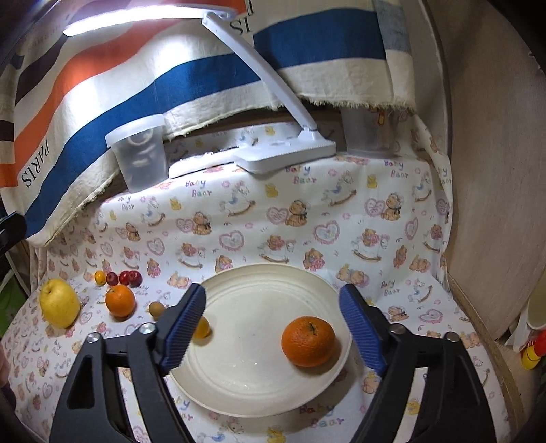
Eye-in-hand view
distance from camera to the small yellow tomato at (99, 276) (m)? 0.295 m, roughly.
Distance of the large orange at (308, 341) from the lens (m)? The large orange at (308, 341) sits about 0.154 m away.
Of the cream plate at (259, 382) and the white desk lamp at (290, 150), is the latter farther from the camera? yes
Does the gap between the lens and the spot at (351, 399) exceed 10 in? no
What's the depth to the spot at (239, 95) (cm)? The spot at (239, 95) sits about 29.2 cm away.
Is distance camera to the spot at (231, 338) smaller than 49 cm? yes
